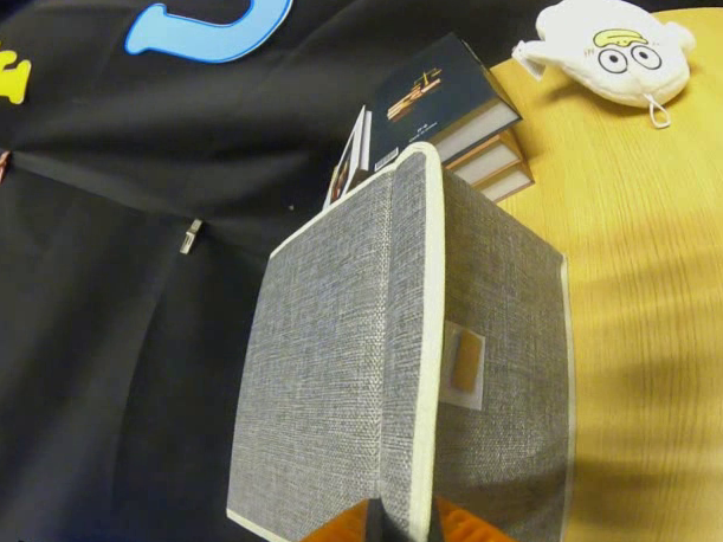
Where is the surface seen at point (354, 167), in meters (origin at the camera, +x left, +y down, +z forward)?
(0.011, -0.141, 0.446)

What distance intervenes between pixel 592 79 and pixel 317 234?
1.003 ft

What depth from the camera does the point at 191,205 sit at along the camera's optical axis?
3.323 ft

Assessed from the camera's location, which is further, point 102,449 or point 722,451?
point 102,449

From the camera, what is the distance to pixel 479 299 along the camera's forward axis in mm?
189

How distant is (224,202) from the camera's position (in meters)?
1.012

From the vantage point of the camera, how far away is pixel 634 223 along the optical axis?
0.267m

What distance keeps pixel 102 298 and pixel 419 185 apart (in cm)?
96.5

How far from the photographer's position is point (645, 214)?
10.21 inches

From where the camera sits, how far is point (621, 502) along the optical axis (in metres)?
0.176

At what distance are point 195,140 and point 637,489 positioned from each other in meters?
1.021

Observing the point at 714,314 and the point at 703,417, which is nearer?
the point at 703,417

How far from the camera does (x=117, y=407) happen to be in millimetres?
756

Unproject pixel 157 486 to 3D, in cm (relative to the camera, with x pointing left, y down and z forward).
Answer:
(52.6, 56.1, 71.3)

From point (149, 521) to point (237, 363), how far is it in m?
0.546

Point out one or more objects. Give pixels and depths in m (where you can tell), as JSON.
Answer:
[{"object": "white plush toy", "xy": [612, 53]}, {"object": "table", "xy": [678, 295], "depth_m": 0.213}, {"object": "lid", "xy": [334, 354], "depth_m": 0.190}, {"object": "box", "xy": [509, 376], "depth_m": 0.187}]

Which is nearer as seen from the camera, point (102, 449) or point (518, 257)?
point (518, 257)

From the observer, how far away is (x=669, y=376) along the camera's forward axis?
0.195m
